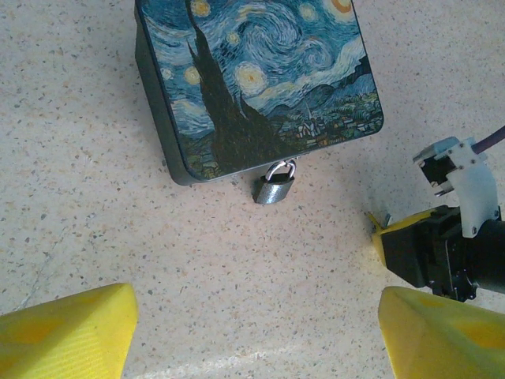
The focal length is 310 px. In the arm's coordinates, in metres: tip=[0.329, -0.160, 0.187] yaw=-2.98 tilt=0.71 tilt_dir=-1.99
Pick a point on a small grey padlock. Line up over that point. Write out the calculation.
Small grey padlock: at (274, 185)
Spot straight below the gripper: (167, 250)
Error right in the image ≈ 0.083 m
Error up in the image ≈ 0.054 m
Image right, in the arm's axes = (cos(yaw), sin(yaw)) = (cos(-2.98), sin(-2.98)) = (-0.987, -0.161)
Image up, in the arm's axes = (-sin(yaw), cos(yaw)) = (0.161, -0.987)
Move = error right · image right + error up · image up = 0.083 · (-0.987, -0.161) + 0.054 · (0.161, -0.987) = (-0.073, -0.067) m
Goal = tip + move = (0.329, -0.160) + (-0.073, -0.067) = (0.256, -0.227) m
Length of the move = √((-0.073)² + (-0.067)²) = 0.099 m
Lined up to begin with (within 0.02 m)? 0.099 ≥ 0.02, so no
